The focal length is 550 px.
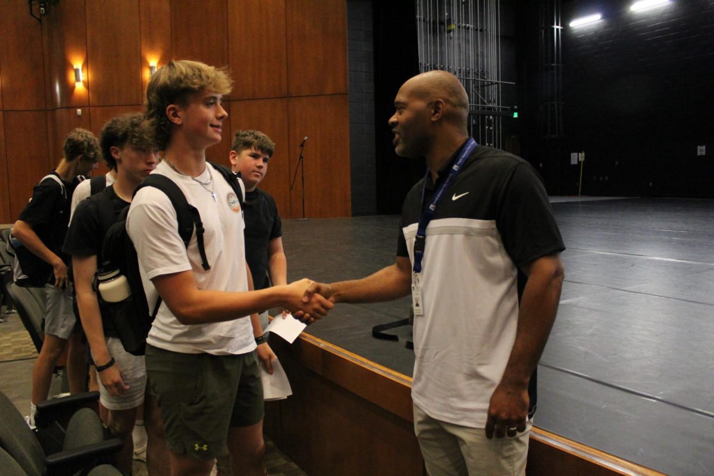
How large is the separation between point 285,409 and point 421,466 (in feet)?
3.35

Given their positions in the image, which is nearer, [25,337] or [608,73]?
[25,337]

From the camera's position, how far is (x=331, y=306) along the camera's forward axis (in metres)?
1.54

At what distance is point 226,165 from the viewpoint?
9.37 m

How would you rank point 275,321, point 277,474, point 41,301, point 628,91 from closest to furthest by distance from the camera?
point 275,321, point 277,474, point 41,301, point 628,91

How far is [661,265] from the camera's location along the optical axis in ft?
12.4

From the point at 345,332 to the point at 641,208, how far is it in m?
8.23

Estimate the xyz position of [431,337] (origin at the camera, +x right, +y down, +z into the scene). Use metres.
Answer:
(0.17, 0.22, 1.24)

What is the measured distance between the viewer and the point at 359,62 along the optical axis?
941 centimetres

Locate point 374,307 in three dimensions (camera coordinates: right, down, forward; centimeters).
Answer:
(9, 37, 293)

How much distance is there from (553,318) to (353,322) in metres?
1.61

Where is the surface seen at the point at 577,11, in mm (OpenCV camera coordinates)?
(5556, -5706, 13852)

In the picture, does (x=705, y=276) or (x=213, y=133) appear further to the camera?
(x=705, y=276)

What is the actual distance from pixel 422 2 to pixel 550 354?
971 cm

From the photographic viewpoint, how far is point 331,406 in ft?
7.46

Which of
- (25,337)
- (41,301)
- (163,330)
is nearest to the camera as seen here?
(163,330)

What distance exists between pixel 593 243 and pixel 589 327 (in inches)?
115

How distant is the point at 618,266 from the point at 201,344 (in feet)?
10.7

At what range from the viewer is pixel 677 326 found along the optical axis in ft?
7.71

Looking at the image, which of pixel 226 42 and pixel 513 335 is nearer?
pixel 513 335

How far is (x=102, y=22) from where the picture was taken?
9914mm

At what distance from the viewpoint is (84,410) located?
5.64ft

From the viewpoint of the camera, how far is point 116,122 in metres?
1.94
